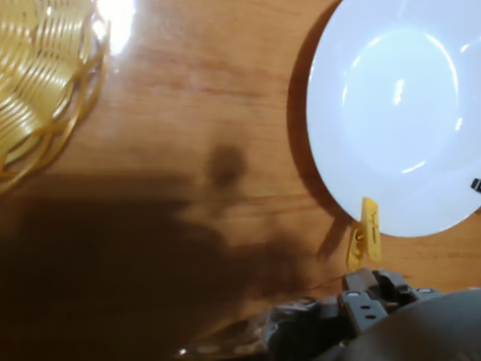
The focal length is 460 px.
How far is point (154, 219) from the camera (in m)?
0.311
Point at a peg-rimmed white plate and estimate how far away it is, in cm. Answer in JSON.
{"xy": [419, 111], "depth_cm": 37.5}
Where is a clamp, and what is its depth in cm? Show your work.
Pixel: (364, 232)
Opposite edges: (350, 234), (380, 234)
Size in pixels = 380 − 350 = 30 px
Physical size ≈ 2.1 cm
Distance from the camera = focal length × physical size / size in pixels = 460 × 2.1 / 30 = 32.2 cm
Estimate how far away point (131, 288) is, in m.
0.313
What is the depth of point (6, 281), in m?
0.281
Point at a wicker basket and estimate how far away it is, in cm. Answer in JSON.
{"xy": [17, 81], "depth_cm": 25.2}
